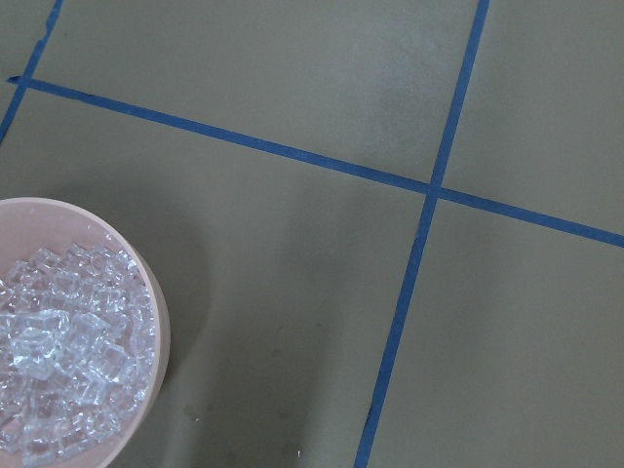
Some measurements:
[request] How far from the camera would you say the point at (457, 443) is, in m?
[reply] 0.358m
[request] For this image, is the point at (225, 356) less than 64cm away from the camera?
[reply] Yes
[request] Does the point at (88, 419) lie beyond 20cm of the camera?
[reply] Yes
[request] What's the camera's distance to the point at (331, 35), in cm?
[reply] 43.0cm
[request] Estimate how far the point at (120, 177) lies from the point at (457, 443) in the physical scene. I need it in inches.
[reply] 14.5in
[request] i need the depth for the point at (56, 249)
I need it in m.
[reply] 0.370m
